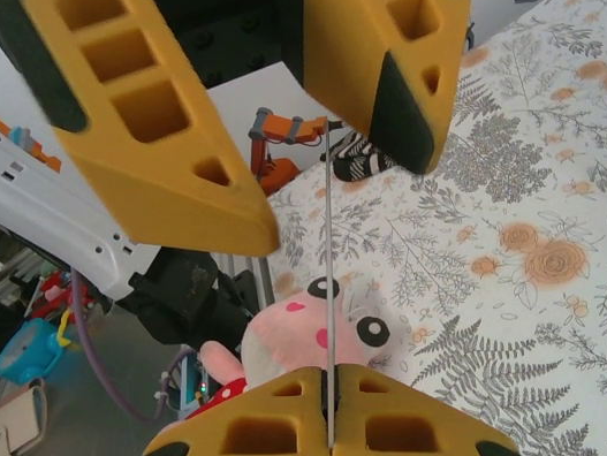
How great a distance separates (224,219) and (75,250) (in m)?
0.35

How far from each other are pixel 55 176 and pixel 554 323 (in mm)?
410

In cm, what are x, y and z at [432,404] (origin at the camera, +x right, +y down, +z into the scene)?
(2.1, 2.9, 7.3)

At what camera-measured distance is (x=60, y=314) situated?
822mm

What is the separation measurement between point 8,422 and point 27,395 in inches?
1.52

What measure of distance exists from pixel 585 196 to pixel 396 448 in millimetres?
374

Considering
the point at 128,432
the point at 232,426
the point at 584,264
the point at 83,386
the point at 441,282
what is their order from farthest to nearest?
the point at 83,386 > the point at 128,432 > the point at 441,282 > the point at 584,264 > the point at 232,426

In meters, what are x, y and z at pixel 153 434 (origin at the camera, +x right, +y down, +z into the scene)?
(-0.162, 0.225, 0.502)

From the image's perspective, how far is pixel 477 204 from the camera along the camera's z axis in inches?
17.13

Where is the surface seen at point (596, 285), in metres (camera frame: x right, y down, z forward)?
(0.212, 0.041, 0.316)

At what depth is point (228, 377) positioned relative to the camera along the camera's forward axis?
0.38m

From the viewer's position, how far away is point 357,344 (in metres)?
0.36

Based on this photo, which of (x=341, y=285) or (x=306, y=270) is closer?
(x=341, y=285)

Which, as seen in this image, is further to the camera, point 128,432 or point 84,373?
point 84,373

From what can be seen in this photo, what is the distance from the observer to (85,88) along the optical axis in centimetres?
7.8

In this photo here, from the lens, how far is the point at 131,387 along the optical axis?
0.58m

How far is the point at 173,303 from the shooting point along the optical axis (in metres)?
0.41

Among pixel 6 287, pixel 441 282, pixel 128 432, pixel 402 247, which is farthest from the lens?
pixel 6 287

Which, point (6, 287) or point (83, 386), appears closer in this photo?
point (83, 386)

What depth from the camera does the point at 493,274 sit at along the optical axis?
374 millimetres

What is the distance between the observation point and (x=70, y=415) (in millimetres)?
627

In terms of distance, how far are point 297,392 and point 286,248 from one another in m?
0.50

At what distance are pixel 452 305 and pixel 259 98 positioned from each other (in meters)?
0.45
